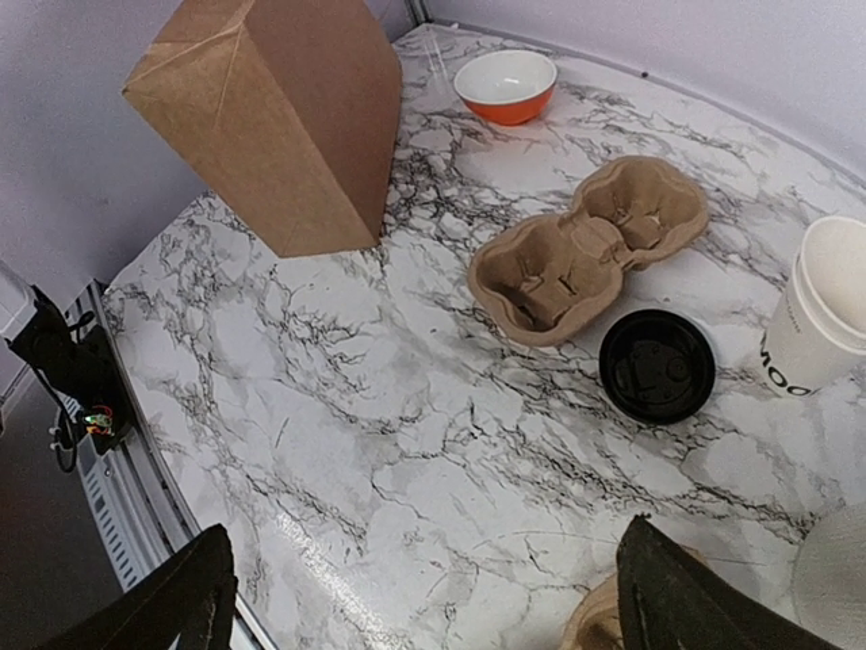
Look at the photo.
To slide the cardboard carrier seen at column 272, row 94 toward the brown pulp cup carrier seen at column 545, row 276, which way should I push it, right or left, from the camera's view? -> right
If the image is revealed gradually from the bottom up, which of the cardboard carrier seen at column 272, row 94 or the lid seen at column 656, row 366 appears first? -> the lid
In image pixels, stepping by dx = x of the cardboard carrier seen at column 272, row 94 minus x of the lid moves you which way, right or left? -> left
